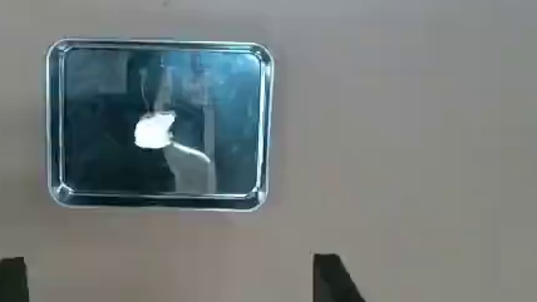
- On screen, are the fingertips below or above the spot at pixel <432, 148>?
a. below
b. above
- a
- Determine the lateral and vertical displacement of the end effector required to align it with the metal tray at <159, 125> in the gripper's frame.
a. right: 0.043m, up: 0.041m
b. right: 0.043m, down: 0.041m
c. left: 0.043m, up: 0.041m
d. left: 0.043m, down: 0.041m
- d
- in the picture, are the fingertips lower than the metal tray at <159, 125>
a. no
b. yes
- b
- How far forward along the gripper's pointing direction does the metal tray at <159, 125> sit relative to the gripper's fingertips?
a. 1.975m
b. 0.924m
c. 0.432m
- c
